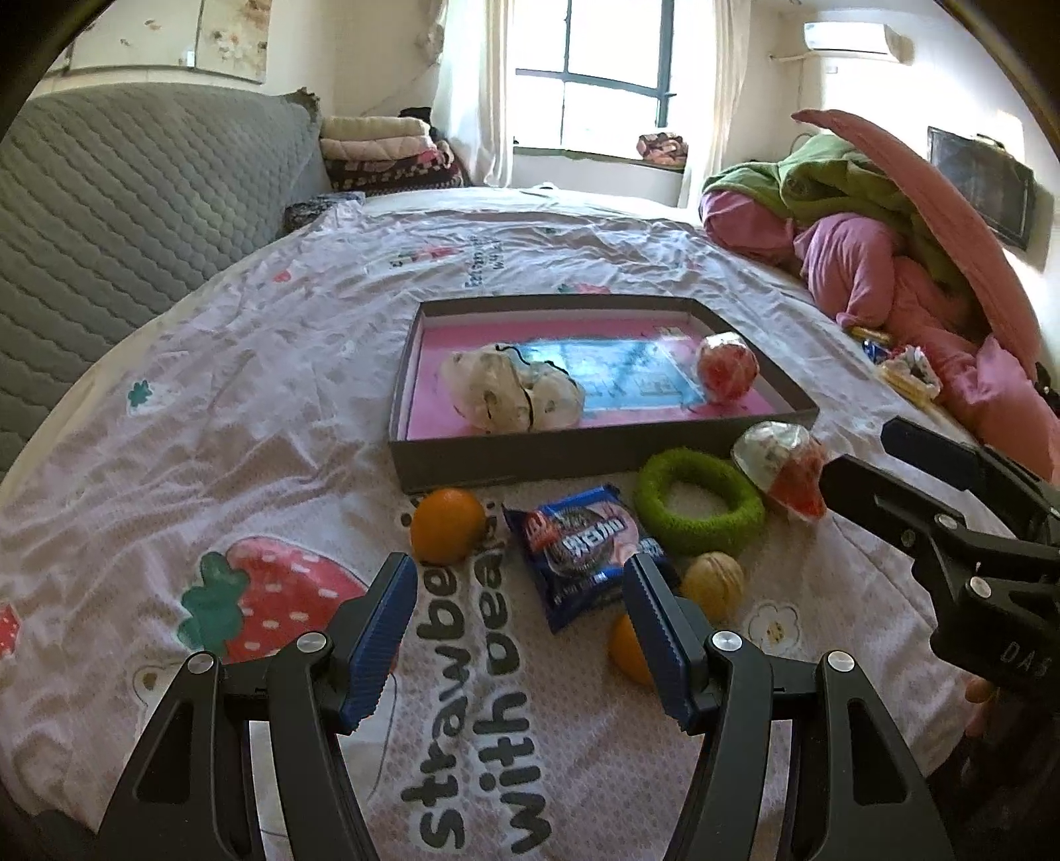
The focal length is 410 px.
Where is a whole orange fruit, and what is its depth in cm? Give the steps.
Pixel: (448, 525)
Opposite edges: (409, 527), (486, 527)
Span in the image = 486 - 409 = 77 px
Real span ≈ 3.7 cm
Depth = focal length * real span / span in the image = 410 * 3.7 / 77 = 19.7 cm
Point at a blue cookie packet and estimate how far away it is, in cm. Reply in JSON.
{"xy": [583, 544], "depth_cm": 17.7}
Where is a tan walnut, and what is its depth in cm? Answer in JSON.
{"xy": [713, 578], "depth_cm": 16.3}
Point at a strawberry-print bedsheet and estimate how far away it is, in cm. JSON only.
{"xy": [219, 424], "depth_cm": 25.9}
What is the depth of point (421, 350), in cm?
35.8
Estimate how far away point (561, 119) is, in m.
2.512
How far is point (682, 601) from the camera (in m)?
0.090
